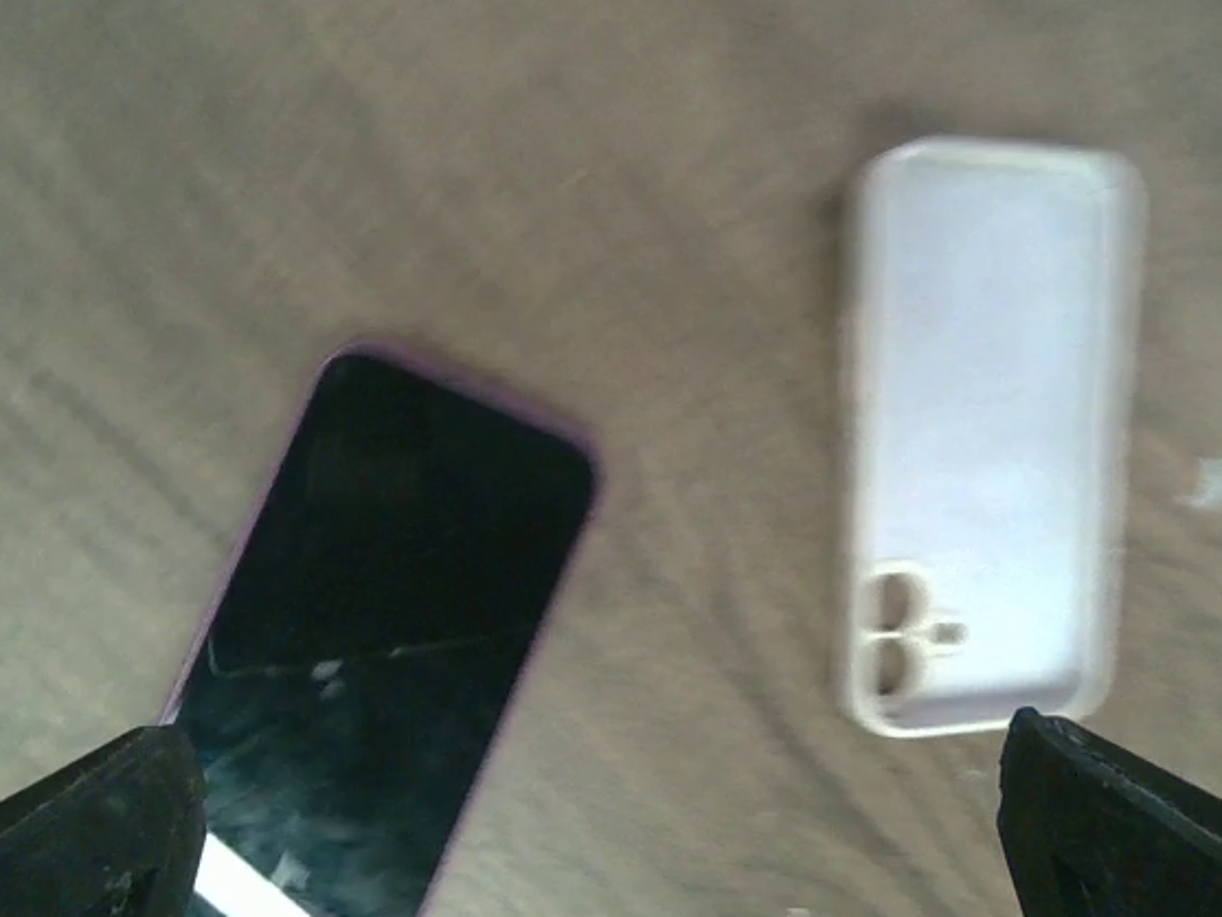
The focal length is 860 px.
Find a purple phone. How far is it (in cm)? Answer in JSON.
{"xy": [349, 676], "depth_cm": 20.1}
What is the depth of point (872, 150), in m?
0.22
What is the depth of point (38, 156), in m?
0.18
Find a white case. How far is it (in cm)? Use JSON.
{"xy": [992, 321], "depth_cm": 23.2}
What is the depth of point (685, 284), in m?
0.21
